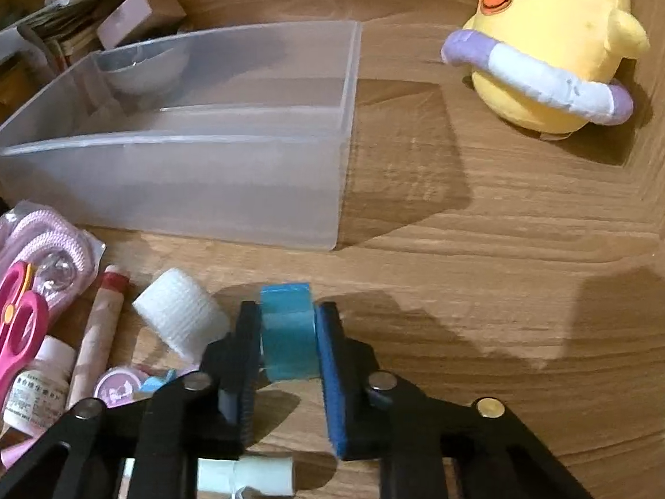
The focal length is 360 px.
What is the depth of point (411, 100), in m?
0.28
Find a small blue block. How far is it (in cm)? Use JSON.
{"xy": [287, 331], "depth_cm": 11.4}
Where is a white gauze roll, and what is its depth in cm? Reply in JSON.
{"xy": [182, 314], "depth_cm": 12.6}
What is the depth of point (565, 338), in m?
0.12
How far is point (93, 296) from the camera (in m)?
0.18
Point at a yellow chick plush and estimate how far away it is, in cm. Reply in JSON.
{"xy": [550, 35], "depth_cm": 15.1}
